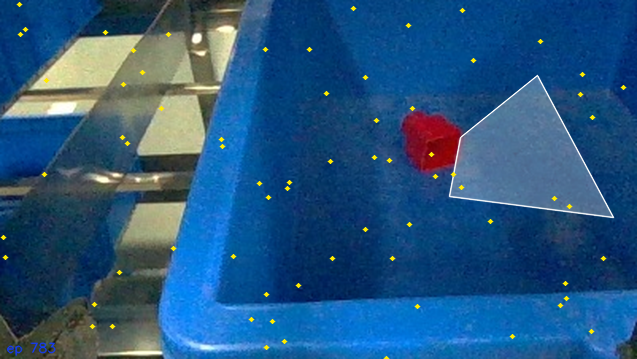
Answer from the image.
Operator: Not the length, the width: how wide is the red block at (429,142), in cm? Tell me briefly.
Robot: From the image, the width of the red block at (429,142) is estimated at 5.1 centimeters.
